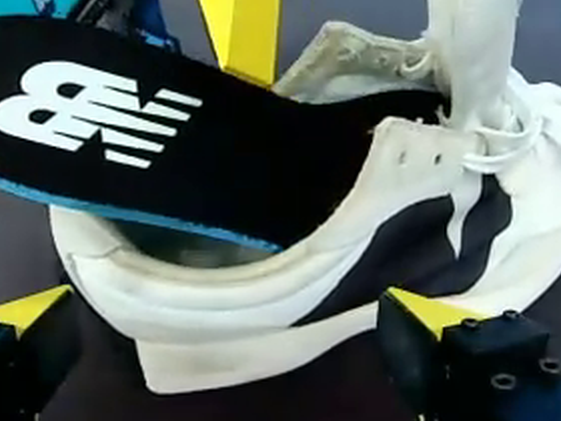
**Question:** Could you check if point (x=287, y=363) is closer to the camera than 0.4m? Format: JSON
**Answer:** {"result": true}

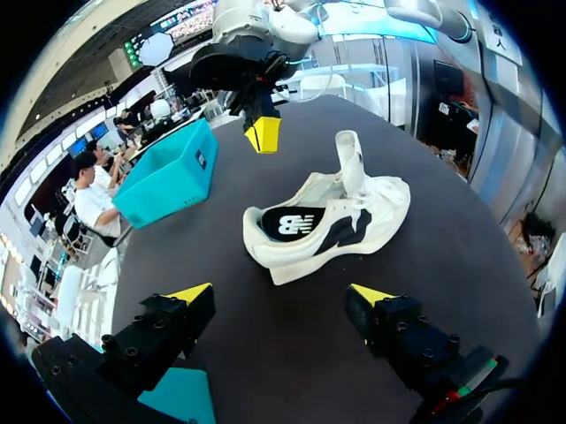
**Question:** Could you check if point (x=340, y=307) is closer to the camera than 0.14m? Format: JSON
**Answer:** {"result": false}

